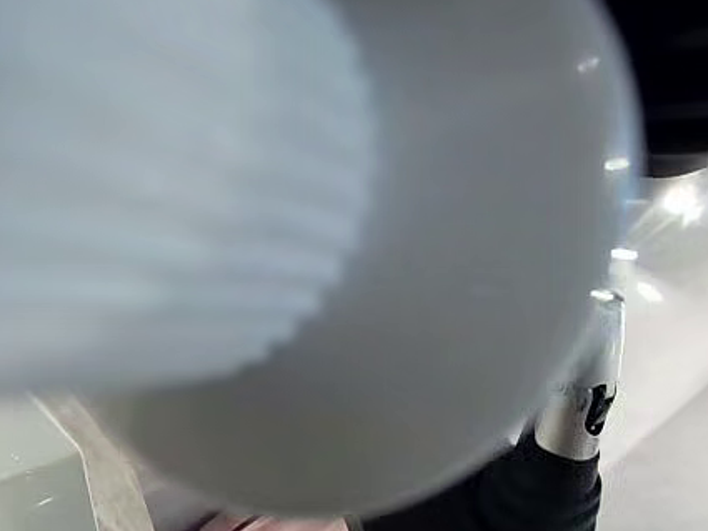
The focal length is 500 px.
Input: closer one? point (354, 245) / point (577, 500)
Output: Point (354, 245), by the look of it.
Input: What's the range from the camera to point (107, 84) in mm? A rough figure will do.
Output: Maybe 56 millimeters.
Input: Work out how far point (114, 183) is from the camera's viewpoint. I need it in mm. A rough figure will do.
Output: Somewhere near 59 millimeters.
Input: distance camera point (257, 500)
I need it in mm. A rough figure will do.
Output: Close to 72 millimeters.
